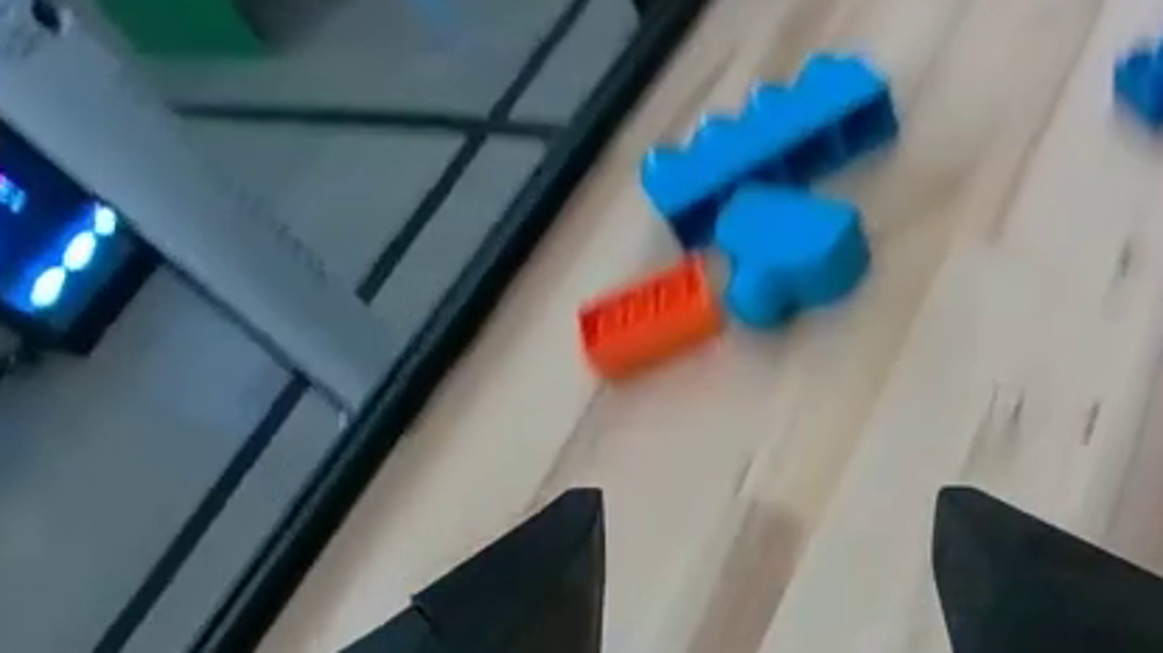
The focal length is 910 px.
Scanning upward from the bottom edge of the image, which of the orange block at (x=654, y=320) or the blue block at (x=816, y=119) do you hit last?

The blue block

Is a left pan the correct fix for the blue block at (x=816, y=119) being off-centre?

No

